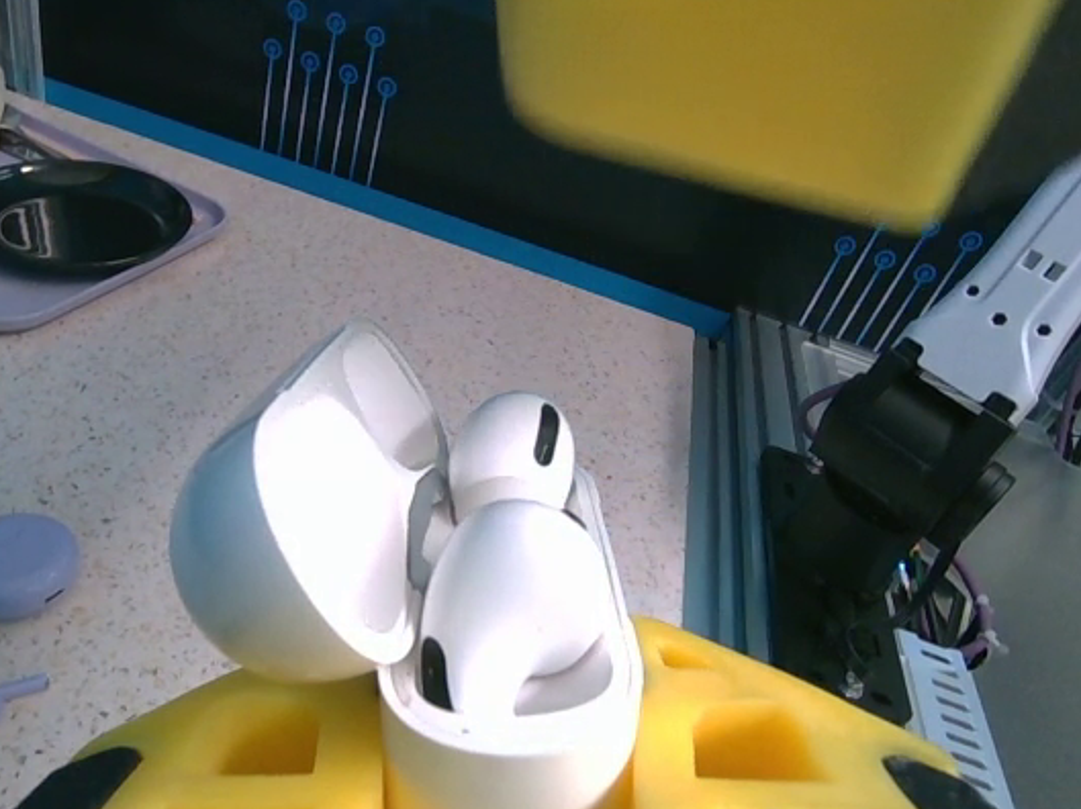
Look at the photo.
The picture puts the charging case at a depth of 5.8 centimetres.
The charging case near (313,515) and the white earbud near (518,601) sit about 1.8 centimetres from each other.
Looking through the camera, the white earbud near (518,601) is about 6.3 centimetres away.
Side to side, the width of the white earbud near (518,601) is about 1.4 centimetres.
